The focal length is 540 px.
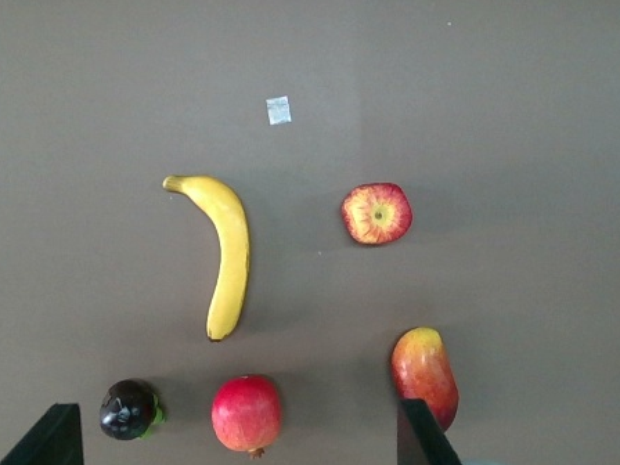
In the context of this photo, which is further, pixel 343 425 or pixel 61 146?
pixel 343 425

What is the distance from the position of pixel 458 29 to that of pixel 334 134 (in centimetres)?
18.4

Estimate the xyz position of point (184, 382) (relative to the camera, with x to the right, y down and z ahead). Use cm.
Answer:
(-14.6, 17.4, 62.1)

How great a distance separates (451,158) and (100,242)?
41.3cm

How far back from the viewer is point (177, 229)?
23.87 inches

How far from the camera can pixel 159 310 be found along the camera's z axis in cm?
61.2

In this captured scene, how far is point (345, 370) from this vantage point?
630mm

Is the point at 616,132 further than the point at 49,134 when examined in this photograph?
Yes

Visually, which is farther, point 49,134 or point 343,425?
point 343,425

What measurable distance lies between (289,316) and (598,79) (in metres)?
0.44

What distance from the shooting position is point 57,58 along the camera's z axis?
582mm

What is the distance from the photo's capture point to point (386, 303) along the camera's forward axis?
62.7 centimetres

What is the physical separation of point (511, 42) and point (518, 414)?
42.9 centimetres

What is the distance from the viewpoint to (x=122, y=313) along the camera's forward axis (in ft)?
2.00

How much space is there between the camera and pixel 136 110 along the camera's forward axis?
1.943 ft

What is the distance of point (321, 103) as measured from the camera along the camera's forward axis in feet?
1.98

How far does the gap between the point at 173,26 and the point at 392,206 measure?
31.6 cm

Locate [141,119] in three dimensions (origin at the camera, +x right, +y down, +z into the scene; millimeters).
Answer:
(-191, -128, 593)

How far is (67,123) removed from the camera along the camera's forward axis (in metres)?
0.59

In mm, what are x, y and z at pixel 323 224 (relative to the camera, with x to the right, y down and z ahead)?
(14, -9, 616)

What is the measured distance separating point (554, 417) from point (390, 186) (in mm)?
340
